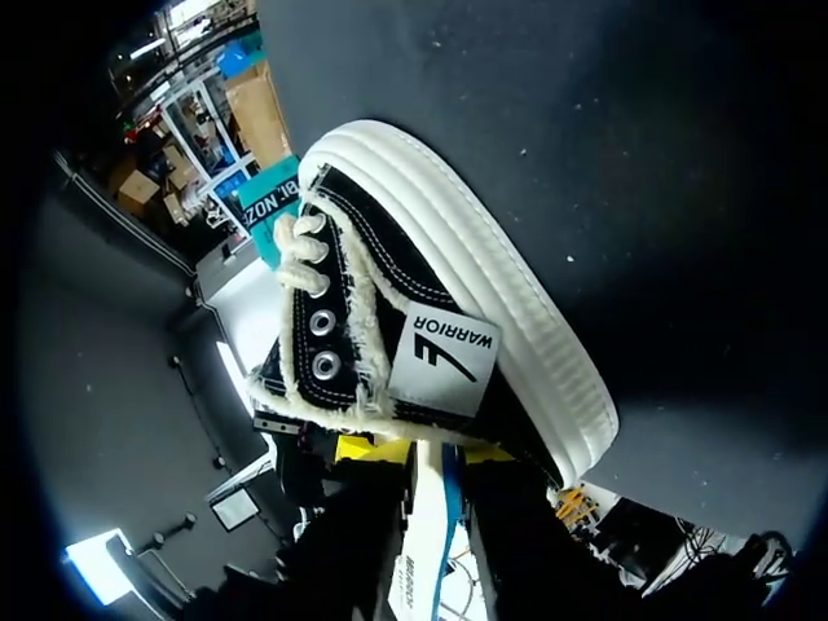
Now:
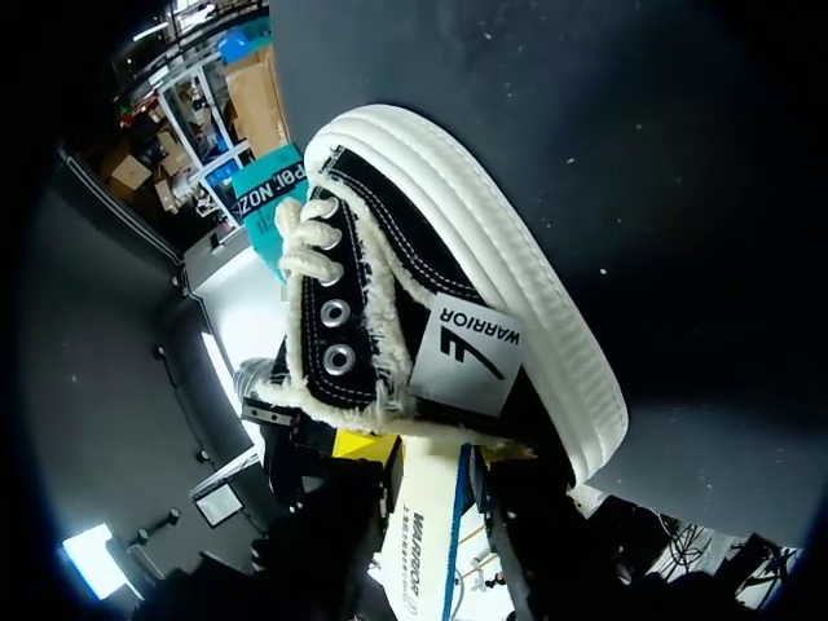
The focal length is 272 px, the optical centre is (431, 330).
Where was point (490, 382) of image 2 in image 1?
[464, 384]
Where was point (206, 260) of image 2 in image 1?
[218, 271]
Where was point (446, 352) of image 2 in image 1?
[420, 357]
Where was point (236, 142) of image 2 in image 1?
[242, 154]
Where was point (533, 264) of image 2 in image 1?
[510, 267]
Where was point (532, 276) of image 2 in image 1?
[508, 279]
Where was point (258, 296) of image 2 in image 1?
[271, 305]
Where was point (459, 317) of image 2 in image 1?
[432, 324]
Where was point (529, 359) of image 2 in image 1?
[506, 361]
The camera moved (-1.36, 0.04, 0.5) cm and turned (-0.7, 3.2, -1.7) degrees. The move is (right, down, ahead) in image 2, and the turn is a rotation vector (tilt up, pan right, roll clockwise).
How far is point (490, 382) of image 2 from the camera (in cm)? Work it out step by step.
Match in image 1: (464, 384)
Lens distortion: small
Corrected for the turn = (464, 384) rotated by (0.7, -3.2, 1.7) degrees = (447, 381)
Shift in x = 447 - 490 = -43 px
Pixels from centre = 447 - 431 = 16 px
Depth = (focal length * move right - pixels from centre * move ahead) / shift = (272 * (-1.36) - 16 * 0.5) / (-43) = (-369.92 - 8) / (-43) = -377.92 / (-43) = 8.8 cm
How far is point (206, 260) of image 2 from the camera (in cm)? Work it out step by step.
Match in image 1: (218, 271)
Lens distortion: too large to triangulate
Depth ~ 262.3 cm
